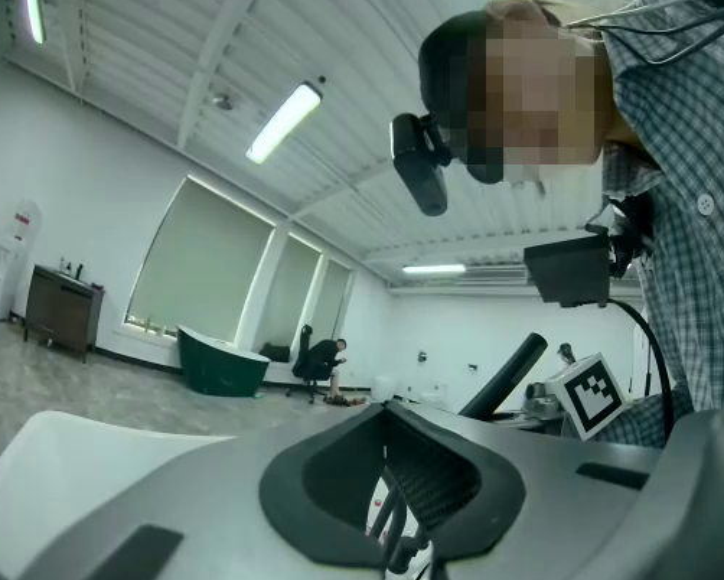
Need depth of the surface at x=548, y=332 from the camera. Depth: 10.1 feet.
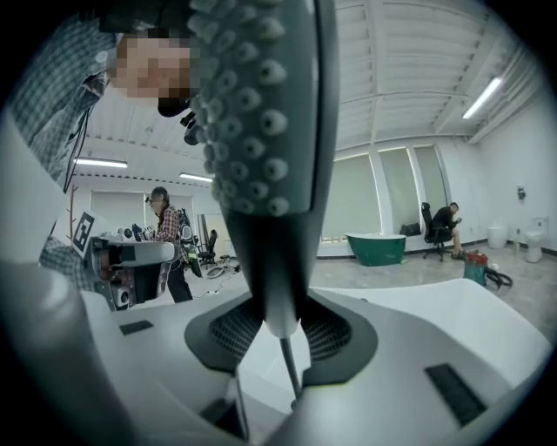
Need depth of the surface at x=351, y=159 from the camera. Depth: 10.5 feet.
